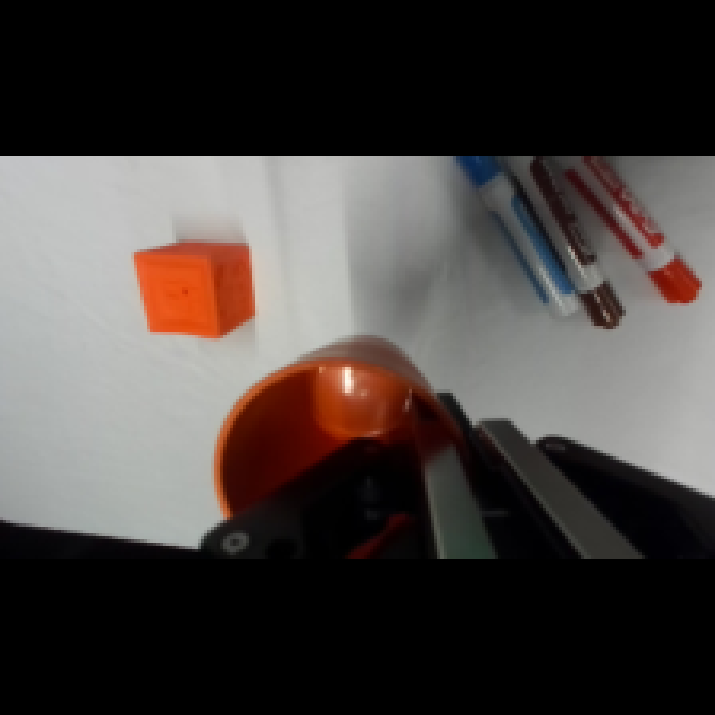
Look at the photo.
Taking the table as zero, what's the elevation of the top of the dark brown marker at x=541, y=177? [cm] The top of the dark brown marker at x=541, y=177 is 1.8 cm above the table.
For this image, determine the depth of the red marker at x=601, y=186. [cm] The depth of the red marker at x=601, y=186 is 20.9 cm.
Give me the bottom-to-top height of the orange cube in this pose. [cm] As it sits, the orange cube is 5.2 cm tall.
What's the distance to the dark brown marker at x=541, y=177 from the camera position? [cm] The distance between the camera and the dark brown marker at x=541, y=177 comes out to 21.3 cm.
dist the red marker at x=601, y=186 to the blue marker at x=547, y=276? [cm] Measured in 3D, the distance from the red marker at x=601, y=186 to the blue marker at x=547, y=276 is 5.2 cm.
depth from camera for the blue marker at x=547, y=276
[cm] From the viewpoint of this photo, the blue marker at x=547, y=276 is 23.3 cm away.
